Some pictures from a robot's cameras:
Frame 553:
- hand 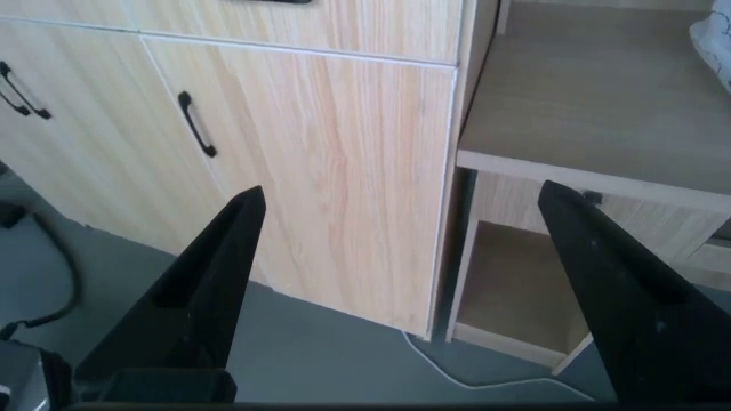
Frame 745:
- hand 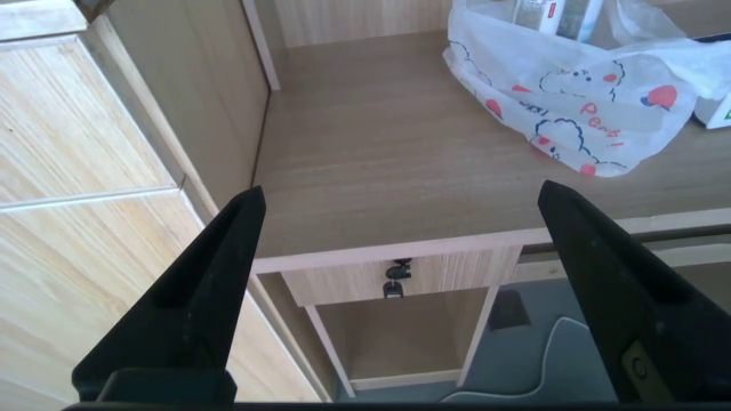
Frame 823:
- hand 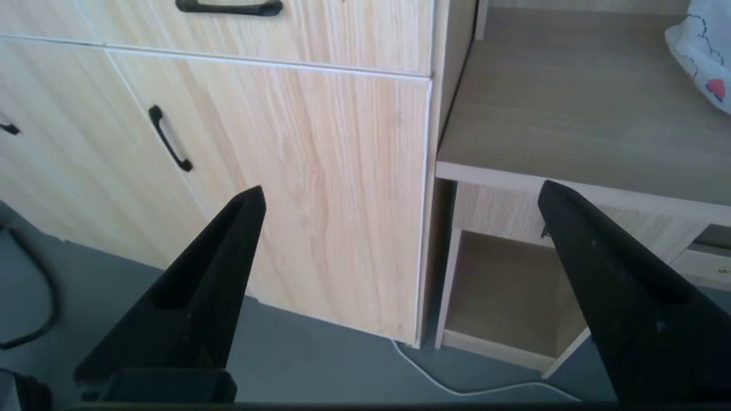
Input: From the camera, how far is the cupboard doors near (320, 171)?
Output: 527 millimeters.
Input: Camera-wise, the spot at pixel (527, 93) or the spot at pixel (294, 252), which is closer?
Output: The spot at pixel (527, 93).
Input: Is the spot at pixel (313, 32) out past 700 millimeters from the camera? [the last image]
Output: No.
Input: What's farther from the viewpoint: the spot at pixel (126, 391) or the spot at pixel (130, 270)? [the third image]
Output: The spot at pixel (130, 270).
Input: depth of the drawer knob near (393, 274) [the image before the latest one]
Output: 426 millimeters.
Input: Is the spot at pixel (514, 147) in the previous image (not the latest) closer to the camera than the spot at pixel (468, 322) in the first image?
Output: Yes.
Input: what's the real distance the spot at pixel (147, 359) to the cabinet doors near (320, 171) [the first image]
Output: 513 millimeters.
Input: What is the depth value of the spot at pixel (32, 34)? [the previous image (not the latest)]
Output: 209 millimeters.
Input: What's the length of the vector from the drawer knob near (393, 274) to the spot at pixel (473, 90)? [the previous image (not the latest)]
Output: 250 millimeters.
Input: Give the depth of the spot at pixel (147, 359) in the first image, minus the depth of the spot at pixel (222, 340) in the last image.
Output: -26 millimeters.
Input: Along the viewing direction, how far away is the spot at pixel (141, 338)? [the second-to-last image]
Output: 74 millimeters.
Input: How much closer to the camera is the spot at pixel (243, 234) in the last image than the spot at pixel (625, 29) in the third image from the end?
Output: 500 millimeters.
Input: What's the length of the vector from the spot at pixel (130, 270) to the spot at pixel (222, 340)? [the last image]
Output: 1197 millimeters.
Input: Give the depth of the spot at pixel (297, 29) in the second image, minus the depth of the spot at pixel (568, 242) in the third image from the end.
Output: 522 millimeters.
